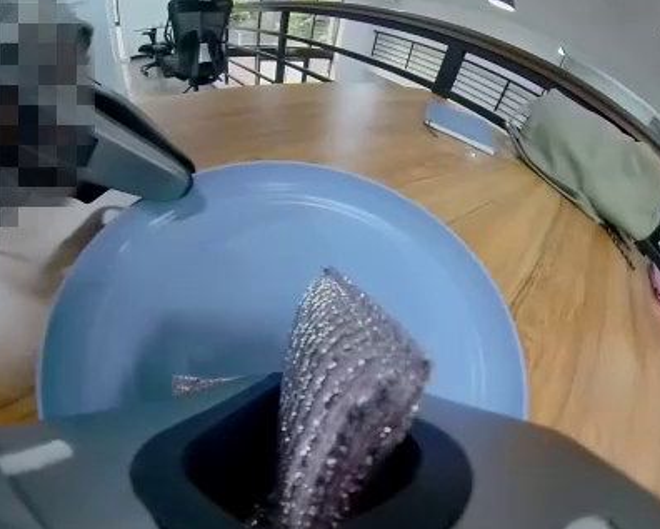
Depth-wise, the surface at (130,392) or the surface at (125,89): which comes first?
the surface at (130,392)
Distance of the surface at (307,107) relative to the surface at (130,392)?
~42.3 cm
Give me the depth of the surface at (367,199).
~19.0 cm
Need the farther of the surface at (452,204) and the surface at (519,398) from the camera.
the surface at (452,204)
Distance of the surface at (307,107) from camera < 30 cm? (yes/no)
no
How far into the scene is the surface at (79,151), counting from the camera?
~8.5 cm
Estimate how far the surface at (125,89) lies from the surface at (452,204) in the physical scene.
~378.4 cm
